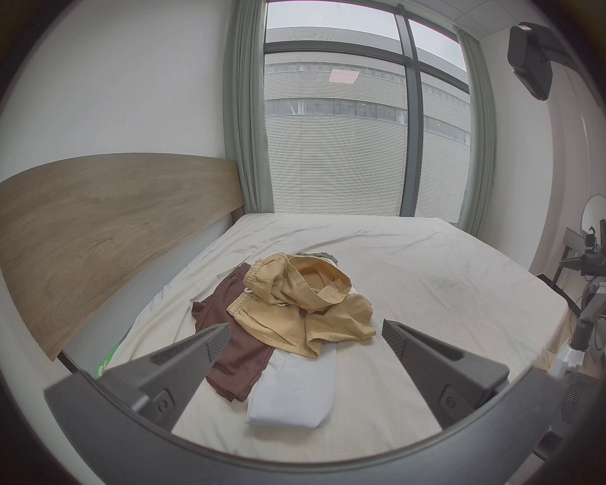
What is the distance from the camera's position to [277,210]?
58.95 inches

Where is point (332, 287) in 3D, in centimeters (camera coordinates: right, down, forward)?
(8.0, 11.9, 41.6)

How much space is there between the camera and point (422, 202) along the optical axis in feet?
4.57

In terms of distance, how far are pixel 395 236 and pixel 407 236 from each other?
9.2cm

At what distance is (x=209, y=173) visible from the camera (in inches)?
33.28

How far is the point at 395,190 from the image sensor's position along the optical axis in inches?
56.64

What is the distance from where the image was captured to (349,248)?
0.79 m

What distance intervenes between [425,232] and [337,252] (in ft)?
2.48

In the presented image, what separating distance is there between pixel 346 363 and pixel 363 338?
0.08 metres

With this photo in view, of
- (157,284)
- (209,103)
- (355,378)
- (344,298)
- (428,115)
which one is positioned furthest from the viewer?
(428,115)

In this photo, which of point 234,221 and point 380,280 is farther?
point 234,221

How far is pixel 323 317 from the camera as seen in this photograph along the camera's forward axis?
1.212ft

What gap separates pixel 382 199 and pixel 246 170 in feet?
4.17

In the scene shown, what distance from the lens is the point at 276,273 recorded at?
0.38m

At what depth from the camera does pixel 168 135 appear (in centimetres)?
54.1

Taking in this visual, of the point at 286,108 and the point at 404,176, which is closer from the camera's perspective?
the point at 286,108

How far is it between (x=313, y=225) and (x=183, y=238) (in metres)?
0.78

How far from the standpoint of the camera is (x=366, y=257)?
2.307 feet

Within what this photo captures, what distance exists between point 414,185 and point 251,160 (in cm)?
148.3

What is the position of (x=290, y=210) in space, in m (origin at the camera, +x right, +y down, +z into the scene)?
(-0.111, -0.297, 1.504)

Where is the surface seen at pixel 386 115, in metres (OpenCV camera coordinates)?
(0.775, -1.177, 1.169)

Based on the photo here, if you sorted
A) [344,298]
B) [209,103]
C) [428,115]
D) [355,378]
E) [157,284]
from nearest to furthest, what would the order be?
[355,378] → [344,298] → [157,284] → [209,103] → [428,115]

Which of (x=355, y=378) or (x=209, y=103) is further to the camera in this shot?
(x=209, y=103)
